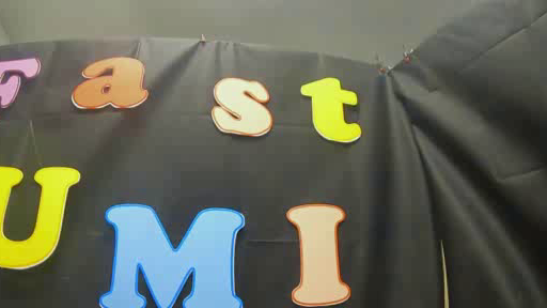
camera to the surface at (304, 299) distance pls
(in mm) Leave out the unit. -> 767
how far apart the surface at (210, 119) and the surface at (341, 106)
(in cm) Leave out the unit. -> 45.3
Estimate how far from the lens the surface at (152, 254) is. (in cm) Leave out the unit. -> 71.4
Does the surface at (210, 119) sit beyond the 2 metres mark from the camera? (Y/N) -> N
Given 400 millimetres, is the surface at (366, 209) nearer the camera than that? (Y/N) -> N
